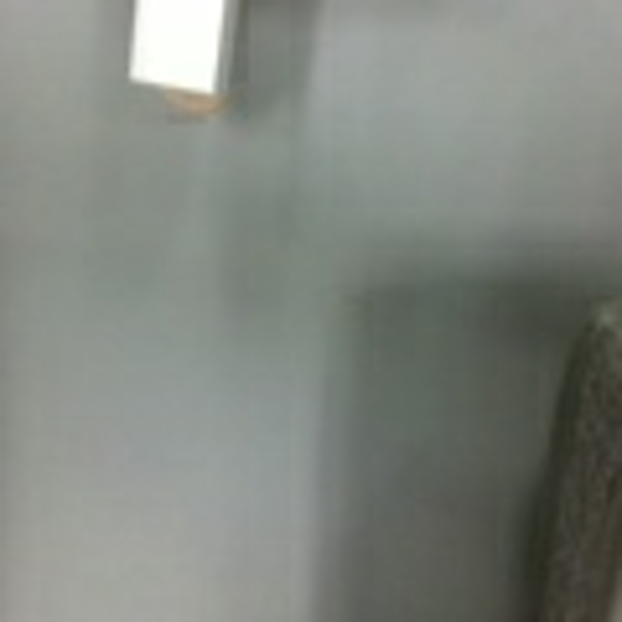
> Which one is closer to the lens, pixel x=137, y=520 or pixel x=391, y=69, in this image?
Pixel x=391, y=69
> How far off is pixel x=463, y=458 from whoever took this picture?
Approximately 11.4 in
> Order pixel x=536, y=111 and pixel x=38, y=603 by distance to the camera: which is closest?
Pixel x=536, y=111
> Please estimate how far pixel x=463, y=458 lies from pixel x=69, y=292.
Approximately 6.0 in
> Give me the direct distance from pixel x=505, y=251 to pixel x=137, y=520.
Approximately 6.6 in
